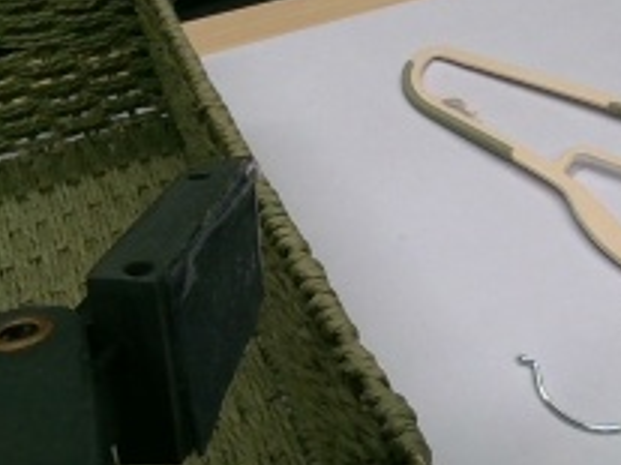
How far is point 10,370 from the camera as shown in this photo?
71 mm

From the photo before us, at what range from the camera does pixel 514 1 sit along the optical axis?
49.2cm

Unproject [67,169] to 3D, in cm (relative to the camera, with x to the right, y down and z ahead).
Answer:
(-13.0, -3.5, 37.8)

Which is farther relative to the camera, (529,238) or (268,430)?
(529,238)

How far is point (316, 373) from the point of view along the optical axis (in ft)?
0.534

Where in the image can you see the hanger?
(586,196)

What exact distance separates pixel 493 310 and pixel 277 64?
0.250 meters

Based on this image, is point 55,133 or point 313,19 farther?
point 313,19

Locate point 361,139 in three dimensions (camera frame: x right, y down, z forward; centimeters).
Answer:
(3.1, -5.4, 37.9)

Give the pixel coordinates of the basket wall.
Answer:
[4,115]

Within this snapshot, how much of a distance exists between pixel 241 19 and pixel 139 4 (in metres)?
0.227

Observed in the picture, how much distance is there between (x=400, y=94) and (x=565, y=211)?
0.141 meters

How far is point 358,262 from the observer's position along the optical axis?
310 millimetres

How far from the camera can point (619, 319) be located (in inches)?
10.50

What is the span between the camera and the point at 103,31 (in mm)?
362

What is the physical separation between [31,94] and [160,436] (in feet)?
1.092

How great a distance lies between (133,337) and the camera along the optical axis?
0.255ft

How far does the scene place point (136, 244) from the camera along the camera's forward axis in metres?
0.084

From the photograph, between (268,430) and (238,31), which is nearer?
(268,430)
